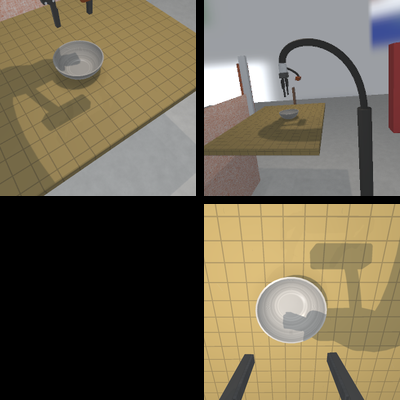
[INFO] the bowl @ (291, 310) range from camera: 25.3 centimeters
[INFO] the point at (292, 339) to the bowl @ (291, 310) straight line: 6.1 centimeters
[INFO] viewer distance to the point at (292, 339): 23.6 centimeters
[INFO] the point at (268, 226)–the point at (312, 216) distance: 7.9 centimeters
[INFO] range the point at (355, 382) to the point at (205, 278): 44.8 centimeters
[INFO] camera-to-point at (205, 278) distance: 21.9 centimeters
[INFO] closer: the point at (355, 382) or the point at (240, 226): The point at (240, 226)
